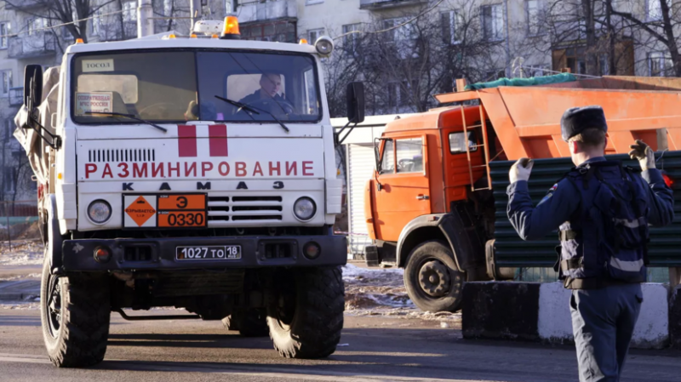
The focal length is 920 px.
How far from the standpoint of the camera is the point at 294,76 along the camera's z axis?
796 centimetres

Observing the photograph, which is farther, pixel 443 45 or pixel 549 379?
pixel 443 45

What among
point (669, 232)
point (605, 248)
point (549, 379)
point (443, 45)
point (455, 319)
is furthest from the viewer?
point (443, 45)

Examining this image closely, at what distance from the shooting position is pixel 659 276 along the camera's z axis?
9.21 meters

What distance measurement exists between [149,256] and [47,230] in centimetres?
200

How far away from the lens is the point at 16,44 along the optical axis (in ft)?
172

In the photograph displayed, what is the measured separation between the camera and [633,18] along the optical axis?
88.6ft

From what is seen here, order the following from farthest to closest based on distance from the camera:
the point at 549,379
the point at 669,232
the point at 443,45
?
the point at 443,45
the point at 669,232
the point at 549,379

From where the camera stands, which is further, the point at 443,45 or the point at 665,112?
the point at 443,45

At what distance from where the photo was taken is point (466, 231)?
1214 centimetres

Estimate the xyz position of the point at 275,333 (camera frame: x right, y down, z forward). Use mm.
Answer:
(-589, 1285, 8352)

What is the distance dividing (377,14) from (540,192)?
105 feet

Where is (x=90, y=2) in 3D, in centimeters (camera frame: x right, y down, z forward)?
(-1199, -907, 4431)

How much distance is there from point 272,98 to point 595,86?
6093mm

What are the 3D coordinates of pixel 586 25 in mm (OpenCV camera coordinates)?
(7183, -4814, 26922)

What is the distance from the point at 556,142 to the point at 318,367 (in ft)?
16.7

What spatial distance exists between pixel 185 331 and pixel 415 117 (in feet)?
14.9

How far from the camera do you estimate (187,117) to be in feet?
24.9

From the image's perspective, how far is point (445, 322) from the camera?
11.1 m

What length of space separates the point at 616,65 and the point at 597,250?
24697 mm

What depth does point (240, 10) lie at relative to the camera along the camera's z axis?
4338 cm

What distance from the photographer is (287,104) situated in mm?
7840

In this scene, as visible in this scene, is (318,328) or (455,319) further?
(455,319)
